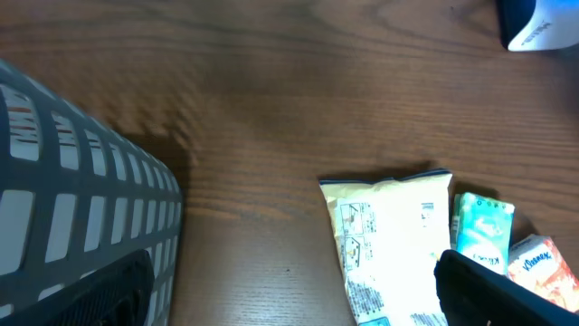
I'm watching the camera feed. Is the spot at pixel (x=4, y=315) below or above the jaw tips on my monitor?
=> The spot at pixel (x=4, y=315) appears below the jaw tips in the image.
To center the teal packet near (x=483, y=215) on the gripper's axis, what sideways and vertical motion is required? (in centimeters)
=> To center the teal packet near (x=483, y=215) on the tool axis, the gripper moves 19.5 cm right and 10.5 cm down.
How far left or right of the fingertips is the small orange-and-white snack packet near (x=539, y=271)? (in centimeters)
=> The side offset from the fingertips to the small orange-and-white snack packet near (x=539, y=271) works out to 24.8 cm right.
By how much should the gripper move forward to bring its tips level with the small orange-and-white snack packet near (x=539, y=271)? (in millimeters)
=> Projected onto the approach axis, the distance from the fingertips to the small orange-and-white snack packet near (x=539, y=271) comes to 143 mm.
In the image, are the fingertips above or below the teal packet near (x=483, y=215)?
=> In the image, the fingertips are below the teal packet near (x=483, y=215).
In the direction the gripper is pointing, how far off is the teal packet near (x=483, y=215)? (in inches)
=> In the gripper's forward direction, the gap from the tips to the teal packet near (x=483, y=215) measures 6.8 in.
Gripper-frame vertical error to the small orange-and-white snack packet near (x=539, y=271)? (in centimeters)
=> The TCP, moving up or down in gripper coordinates to center on the small orange-and-white snack packet near (x=539, y=271), needs to go 15.2 cm down.
